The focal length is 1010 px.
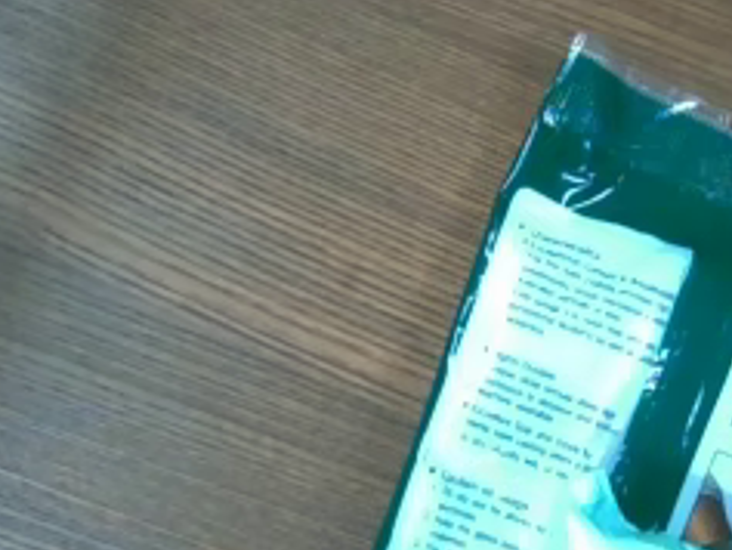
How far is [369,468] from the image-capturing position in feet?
0.91

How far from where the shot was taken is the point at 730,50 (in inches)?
11.31

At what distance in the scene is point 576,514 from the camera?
25.8 cm

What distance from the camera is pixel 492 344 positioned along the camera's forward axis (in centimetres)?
26.4

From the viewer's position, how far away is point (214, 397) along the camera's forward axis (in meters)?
0.28

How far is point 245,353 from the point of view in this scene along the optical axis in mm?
277

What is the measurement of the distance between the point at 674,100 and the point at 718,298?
5.9 cm

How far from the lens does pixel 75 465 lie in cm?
27.4

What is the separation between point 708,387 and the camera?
266 mm

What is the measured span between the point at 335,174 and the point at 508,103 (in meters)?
0.05

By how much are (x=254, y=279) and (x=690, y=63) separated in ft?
0.46

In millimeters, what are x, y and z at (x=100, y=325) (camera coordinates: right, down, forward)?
(-71, 13, 277)

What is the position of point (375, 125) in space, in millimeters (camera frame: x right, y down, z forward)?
(3, -43, 282)

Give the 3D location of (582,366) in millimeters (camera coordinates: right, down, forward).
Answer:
(57, 24, 264)

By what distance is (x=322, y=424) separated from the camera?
10.88 inches

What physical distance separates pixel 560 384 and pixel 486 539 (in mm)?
43

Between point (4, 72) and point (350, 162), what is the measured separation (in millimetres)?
99
